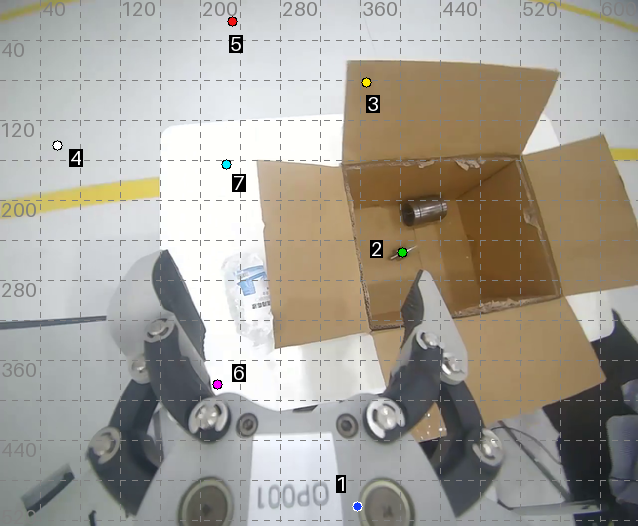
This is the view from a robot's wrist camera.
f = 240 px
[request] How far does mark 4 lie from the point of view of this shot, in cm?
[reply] It's 110.6 cm away.
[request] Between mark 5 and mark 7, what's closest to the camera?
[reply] Mark 7 is closer.
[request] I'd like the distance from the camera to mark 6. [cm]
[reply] I'd say 41.9 cm.
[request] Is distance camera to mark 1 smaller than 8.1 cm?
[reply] Yes
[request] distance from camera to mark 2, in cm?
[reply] Estimated at 46.2 cm.
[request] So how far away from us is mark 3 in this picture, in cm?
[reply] Roughly 27.0 cm.
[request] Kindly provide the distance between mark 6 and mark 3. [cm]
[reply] It's about 50.8 cm.
